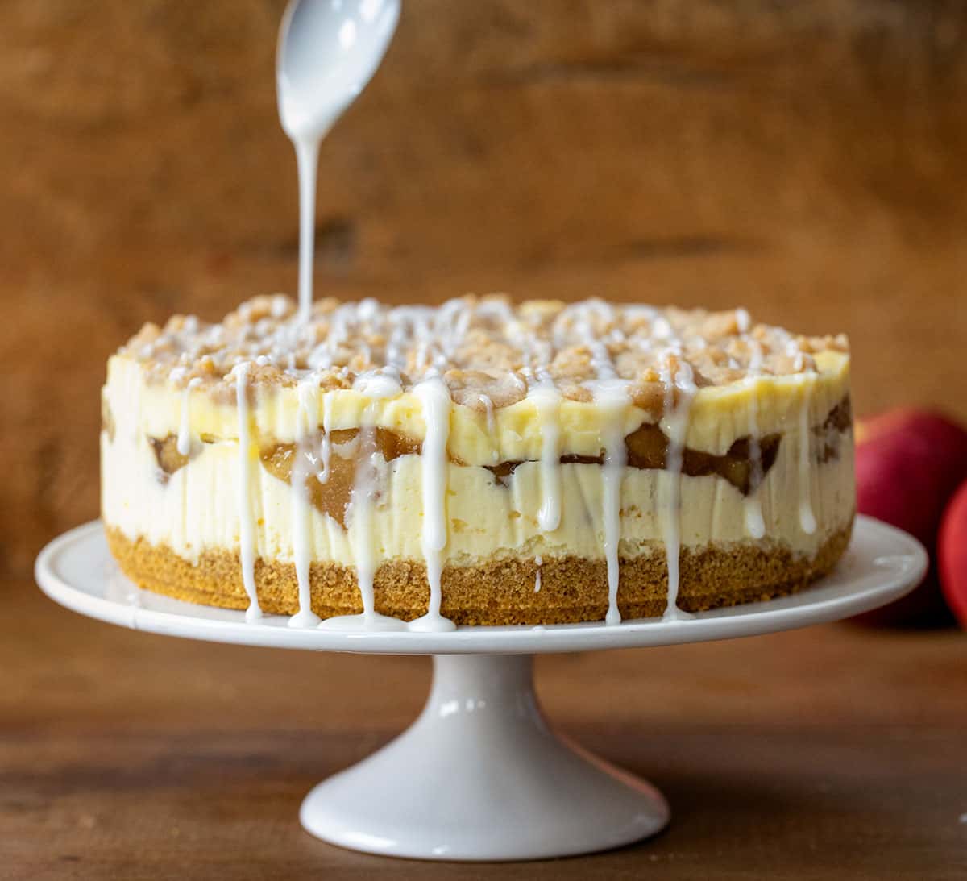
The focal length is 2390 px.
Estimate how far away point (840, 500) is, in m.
0.764
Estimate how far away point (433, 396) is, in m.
0.689
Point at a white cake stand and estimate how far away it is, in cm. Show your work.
Position in the image: (483, 706)
Edge pixels: (63, 604), (923, 571)
Size in pixels = √((923 − 63)² + (604 − 571)²) = 861 px
Real size ≈ 27.9 cm
Distance from the camera = focal length × real size ÷ size in pixels = 2390 × 27.9 ÷ 861 = 77.4 cm
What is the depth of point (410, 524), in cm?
69.8
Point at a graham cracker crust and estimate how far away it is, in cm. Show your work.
Position in the image: (489, 583)
Edge pixels: (130, 577), (832, 566)
Size in pixels = √((832 − 130)² + (577 − 566)²) = 702 px
Real size ≈ 20.9 cm
Distance from the camera = focal length × real size ÷ size in pixels = 2390 × 20.9 ÷ 702 = 71.2 cm
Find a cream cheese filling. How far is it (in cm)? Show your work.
Position in the image: (466, 508)
Edge pixels: (106, 508), (849, 508)
Size in pixels = 849 − 106 = 743 px
Real size ≈ 22.1 cm
Distance from the camera = focal length × real size ÷ size in pixels = 2390 × 22.1 ÷ 743 = 71.1 cm
